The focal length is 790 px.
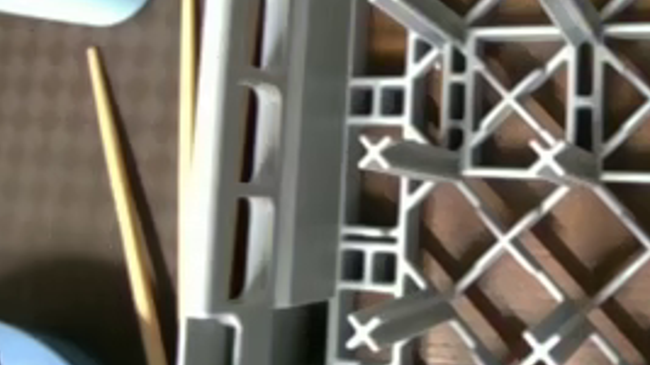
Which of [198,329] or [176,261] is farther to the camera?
[176,261]

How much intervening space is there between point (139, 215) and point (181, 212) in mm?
23

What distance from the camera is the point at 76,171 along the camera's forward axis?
0.40 metres

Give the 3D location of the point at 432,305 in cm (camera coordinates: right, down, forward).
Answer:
(3.9, 4.4, 28.6)

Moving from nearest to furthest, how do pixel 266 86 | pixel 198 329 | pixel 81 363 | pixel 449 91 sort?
pixel 198 329
pixel 266 86
pixel 449 91
pixel 81 363

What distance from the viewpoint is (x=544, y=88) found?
11.62 inches

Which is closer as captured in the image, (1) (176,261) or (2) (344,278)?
(2) (344,278)

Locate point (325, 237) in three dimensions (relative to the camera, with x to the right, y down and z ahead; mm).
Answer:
(1, 21, 315)

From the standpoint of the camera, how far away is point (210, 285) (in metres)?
0.26

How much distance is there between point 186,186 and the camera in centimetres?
36.7

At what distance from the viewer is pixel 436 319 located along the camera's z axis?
285mm

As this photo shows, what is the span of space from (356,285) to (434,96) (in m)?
0.08

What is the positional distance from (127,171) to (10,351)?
0.304 ft

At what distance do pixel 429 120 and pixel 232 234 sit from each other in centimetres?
9.8

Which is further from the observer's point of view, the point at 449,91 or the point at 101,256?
the point at 101,256

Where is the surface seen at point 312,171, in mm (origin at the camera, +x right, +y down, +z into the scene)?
(-4, -5, 306)

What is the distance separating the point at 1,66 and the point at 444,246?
10.01 inches

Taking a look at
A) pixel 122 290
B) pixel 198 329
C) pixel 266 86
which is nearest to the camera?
pixel 198 329

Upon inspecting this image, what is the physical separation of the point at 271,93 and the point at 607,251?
5.40 inches

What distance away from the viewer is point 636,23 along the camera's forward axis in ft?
0.91

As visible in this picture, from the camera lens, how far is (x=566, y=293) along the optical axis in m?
0.29

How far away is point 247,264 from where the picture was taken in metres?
0.28

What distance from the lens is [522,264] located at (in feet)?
0.96
